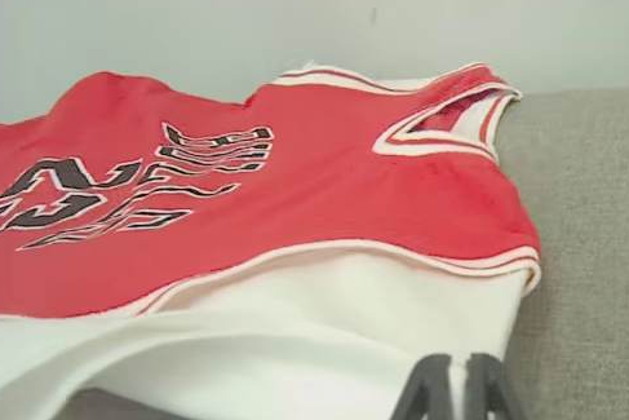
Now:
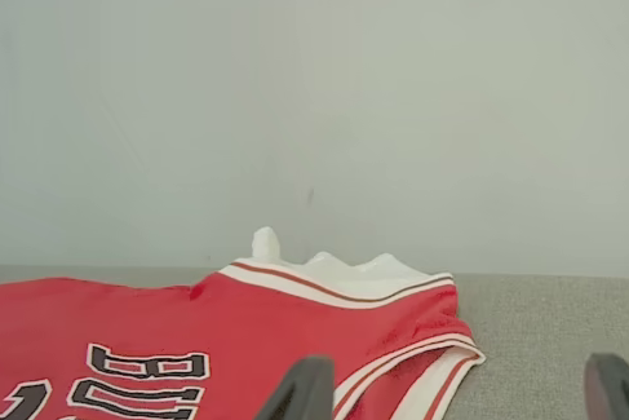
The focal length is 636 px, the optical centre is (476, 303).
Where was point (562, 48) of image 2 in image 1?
out of view
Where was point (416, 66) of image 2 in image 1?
out of view
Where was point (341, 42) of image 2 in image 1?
out of view
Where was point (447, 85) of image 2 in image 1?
out of view
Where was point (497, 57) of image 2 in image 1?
out of view
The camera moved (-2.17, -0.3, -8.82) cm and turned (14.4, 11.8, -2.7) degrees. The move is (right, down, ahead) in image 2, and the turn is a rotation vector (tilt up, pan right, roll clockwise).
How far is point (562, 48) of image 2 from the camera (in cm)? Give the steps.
In image 1: out of view, so can't triangulate
Estimated depth ~ 52.5 cm
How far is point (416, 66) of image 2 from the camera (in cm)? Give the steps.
In image 1: out of view, so can't triangulate
Estimated depth ~ 54.0 cm
